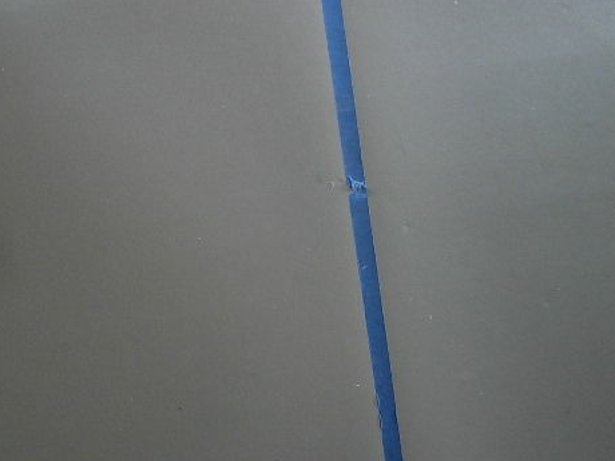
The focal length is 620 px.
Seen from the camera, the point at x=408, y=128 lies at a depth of 33.6 cm.
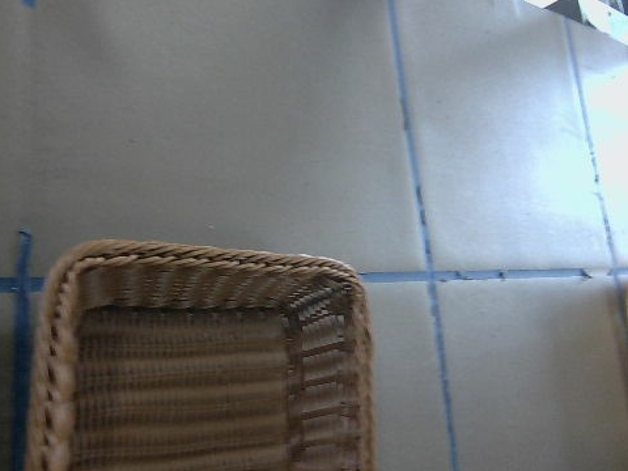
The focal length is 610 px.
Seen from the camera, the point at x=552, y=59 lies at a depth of 101.9 cm.
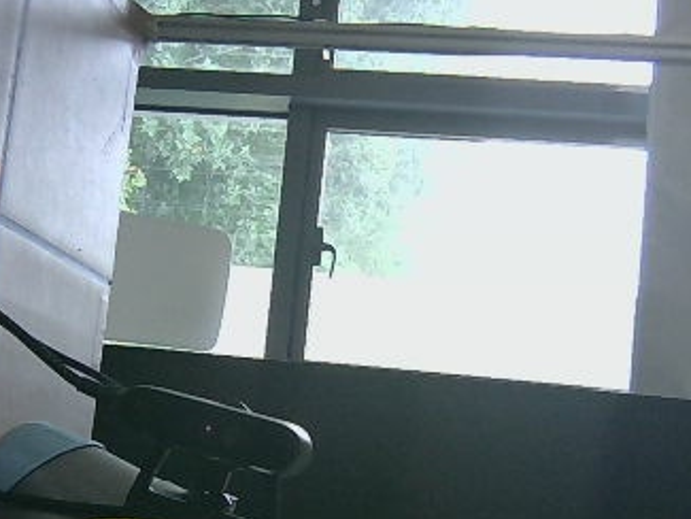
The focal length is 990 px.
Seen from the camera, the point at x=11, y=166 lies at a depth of 107.7 cm.
